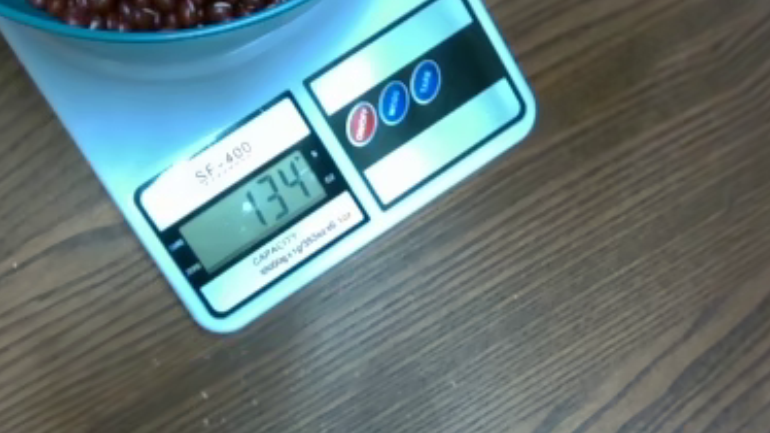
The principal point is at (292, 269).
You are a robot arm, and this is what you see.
- pos of the display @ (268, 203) relative to cam, x right, y down, z forward, in cm
= -0.8, -2.5, 24.8
